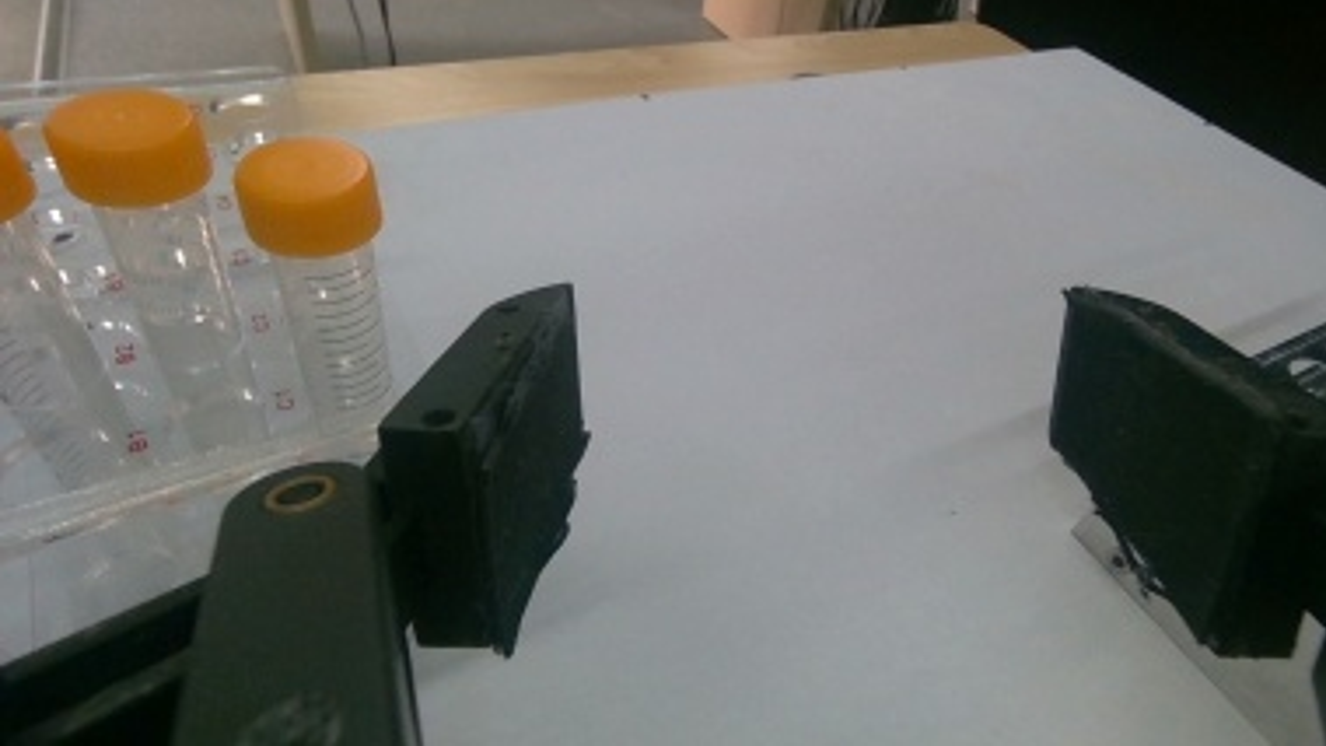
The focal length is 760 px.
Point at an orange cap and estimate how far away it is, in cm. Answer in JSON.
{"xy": [306, 176], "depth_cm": 12.3}
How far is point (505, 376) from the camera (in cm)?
7.7
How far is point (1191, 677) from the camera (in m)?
0.220
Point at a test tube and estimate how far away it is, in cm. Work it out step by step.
Pixel: (127, 138)
Edge pixels: (106, 92), (250, 438)
Apparent span = sqrt((250 - 106)**2 + (438 - 92)**2) = 375 px
Real span ~ 6.5 cm
Distance = focal length * real span / apparent span = 760 * 6.5 / 375 = 13.2 cm
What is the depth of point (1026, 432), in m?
0.283
